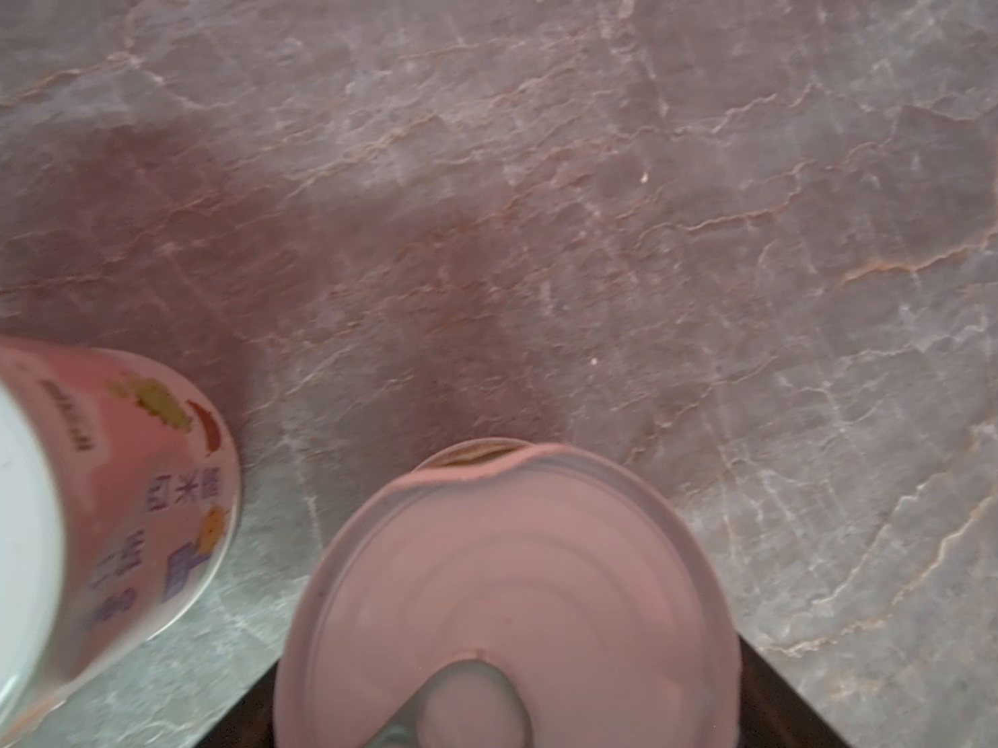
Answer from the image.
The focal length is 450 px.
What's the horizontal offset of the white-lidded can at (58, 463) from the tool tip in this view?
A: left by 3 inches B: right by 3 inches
A

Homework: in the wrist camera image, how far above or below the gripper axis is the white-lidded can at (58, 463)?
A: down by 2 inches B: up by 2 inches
B

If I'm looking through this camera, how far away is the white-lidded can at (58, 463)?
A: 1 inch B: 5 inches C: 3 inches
C

